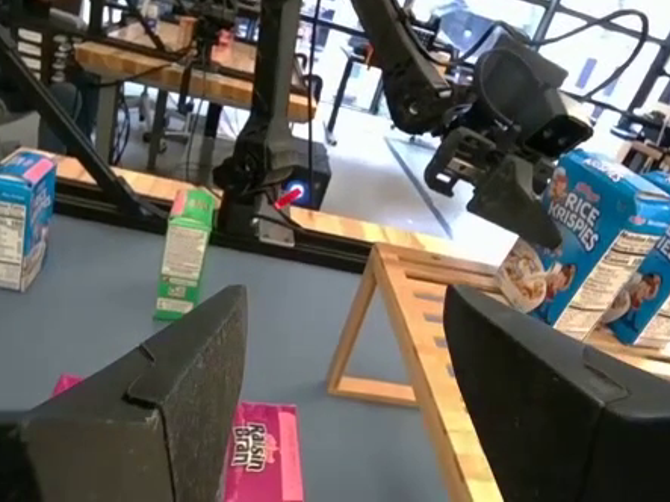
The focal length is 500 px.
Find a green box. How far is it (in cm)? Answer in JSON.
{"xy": [191, 213], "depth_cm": 48.1}
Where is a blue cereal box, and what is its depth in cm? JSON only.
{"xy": [20, 185], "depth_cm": 45.0}
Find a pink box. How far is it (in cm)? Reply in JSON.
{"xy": [262, 480], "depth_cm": 24.4}
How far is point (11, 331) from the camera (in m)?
0.449
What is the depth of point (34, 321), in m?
0.468
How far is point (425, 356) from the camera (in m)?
0.300
